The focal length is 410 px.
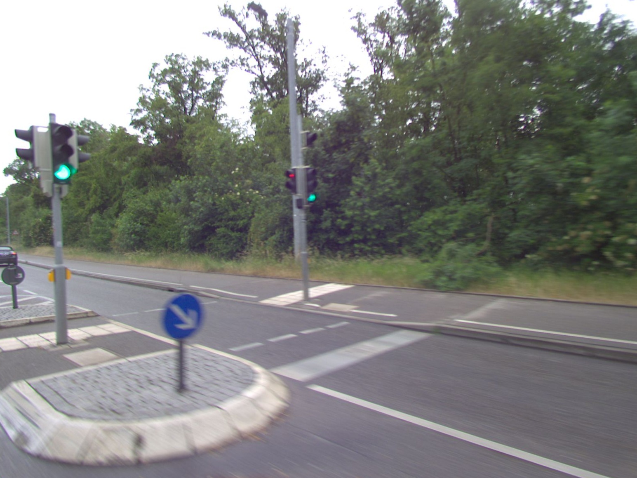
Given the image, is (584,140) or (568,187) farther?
(584,140)

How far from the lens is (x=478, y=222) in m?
14.2

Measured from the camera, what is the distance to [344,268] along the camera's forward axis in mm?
13131

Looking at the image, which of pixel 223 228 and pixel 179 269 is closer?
pixel 179 269

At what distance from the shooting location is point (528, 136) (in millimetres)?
14336

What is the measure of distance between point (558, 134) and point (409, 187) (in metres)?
4.67

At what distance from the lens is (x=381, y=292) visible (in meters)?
10.6

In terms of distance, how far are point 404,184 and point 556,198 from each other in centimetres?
612

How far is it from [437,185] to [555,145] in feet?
12.6

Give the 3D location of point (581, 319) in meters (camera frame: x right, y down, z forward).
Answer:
(4.20, 1.27, 7.03)

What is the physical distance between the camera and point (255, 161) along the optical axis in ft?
86.1

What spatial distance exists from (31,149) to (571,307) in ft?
31.0

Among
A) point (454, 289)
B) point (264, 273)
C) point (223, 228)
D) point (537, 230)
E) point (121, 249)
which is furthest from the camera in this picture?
point (121, 249)

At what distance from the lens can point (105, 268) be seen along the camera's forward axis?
22.6 meters

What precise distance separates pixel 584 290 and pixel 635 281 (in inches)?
31.7

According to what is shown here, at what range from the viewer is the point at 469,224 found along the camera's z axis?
13544 millimetres

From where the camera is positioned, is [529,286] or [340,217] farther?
[340,217]

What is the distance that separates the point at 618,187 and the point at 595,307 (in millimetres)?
3940

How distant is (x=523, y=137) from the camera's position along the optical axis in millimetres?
14769

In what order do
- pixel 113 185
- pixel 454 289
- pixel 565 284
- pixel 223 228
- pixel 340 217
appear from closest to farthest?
pixel 565 284
pixel 454 289
pixel 340 217
pixel 223 228
pixel 113 185

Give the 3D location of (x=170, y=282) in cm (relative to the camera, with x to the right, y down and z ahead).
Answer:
(-524, 151, 1415)

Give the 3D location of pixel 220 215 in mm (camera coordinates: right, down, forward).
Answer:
(-4971, -1178, 20462)

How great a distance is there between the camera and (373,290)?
10729 mm
